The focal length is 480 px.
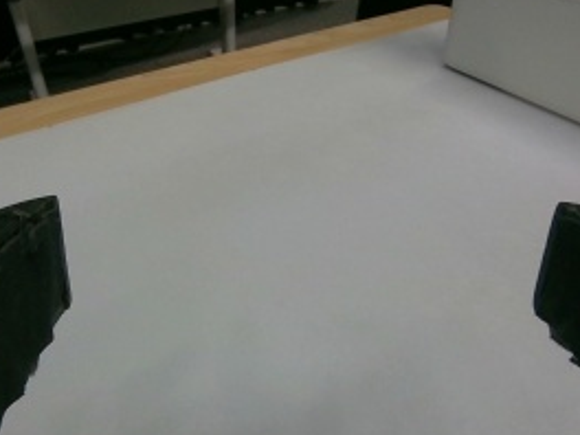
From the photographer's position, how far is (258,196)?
1.034ft

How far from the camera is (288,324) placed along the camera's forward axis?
24.0 cm

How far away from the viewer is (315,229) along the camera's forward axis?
0.293 m

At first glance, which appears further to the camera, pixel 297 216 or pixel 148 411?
pixel 297 216

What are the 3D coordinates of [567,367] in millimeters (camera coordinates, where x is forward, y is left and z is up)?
(231, -128, -70)

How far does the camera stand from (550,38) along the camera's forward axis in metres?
0.394

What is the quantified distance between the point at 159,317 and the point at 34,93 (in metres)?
1.642

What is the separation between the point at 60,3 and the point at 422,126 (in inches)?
61.03

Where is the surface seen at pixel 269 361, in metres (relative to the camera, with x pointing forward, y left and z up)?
(0.223, 0.010, -0.066)

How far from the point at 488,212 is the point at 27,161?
32.0cm

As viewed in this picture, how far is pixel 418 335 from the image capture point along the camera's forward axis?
239 mm

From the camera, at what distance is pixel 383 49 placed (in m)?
0.521

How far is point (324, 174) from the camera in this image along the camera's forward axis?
13.30 inches

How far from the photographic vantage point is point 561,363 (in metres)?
0.233

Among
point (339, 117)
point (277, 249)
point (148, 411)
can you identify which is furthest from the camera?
point (339, 117)

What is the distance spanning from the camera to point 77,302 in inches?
9.50

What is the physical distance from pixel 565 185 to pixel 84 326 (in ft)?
1.057

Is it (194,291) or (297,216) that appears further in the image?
(297,216)

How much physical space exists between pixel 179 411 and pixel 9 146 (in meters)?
0.259

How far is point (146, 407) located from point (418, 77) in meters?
0.390

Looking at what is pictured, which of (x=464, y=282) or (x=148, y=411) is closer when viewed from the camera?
(x=148, y=411)

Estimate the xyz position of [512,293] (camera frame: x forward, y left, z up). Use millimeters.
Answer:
(264, -118, -40)

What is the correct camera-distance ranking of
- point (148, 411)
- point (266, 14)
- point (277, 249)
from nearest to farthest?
point (148, 411), point (277, 249), point (266, 14)
